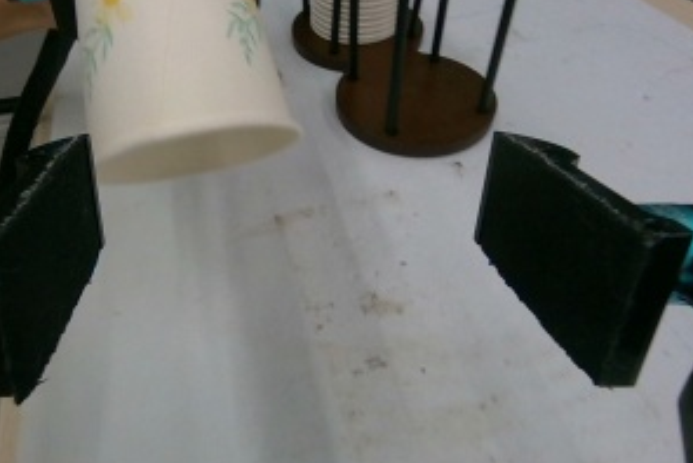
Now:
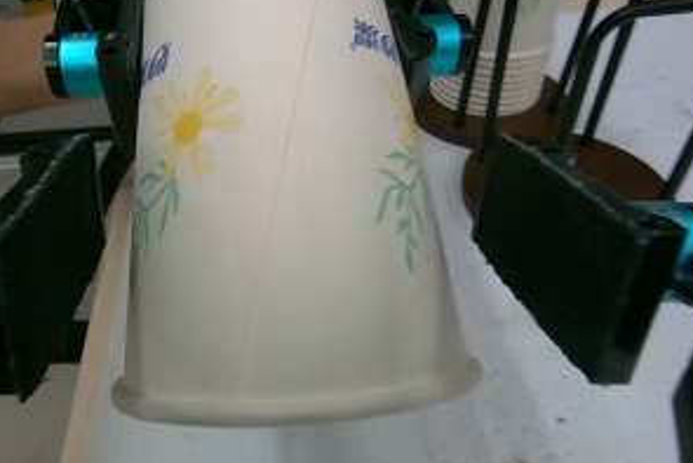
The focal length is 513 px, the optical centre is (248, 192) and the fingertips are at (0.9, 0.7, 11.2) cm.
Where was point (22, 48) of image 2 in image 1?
out of view
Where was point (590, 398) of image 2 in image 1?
[426, 246]
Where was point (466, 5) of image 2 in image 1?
out of view
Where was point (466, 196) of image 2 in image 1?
[339, 113]
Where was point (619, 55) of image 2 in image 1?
out of view
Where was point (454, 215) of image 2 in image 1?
[330, 125]
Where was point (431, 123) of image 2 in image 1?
[309, 51]
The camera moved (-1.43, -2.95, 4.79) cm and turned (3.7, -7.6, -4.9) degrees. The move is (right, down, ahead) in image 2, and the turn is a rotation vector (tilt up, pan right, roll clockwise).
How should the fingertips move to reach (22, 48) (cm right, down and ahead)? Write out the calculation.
Match in image 1: out of view, so can't triangulate
Depth by eye ≈ 31.2 cm
Right of the camera ≈ -13.9 cm
Down from the camera ≈ -8.8 cm
Offset = (right, down, depth) - fingertips = (-13.9, -8.8, 31.2) - (0.9, 0.7, 11.2) = (-14.8, -9.5, 20.0) cm
Would closing now pinch that exact spot? no
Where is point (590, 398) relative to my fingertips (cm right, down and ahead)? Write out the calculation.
Match in image 1: (426, 246)
Lens distortion: small
Without the rotation = (426, 246) rotated by (-3.7, 7.6, 4.9) degrees = (501, 303)
Parallax in y = 303 - 398 = -95 px
Pixels from centre = 303 - 192 = 111 px
Depth = (focal length * move down - pixels from centre * move ahead) / parallax = (513 * (-2.95) - 111 * 4.79) / (-95) = (-1513.35 - 531.69) / (-95) = -2045.04 / (-95) = 21.5 cm
Right of the camera ≈ 14.5 cm
Down from the camera ≈ 8.8 cm
Offset = (right, down, depth) - fingertips = (14.5, 8.8, 21.5) - (0.9, 0.7, 11.2) = (13.6, 8.1, 10.3) cm
Would closing now pinch that exact spot? no
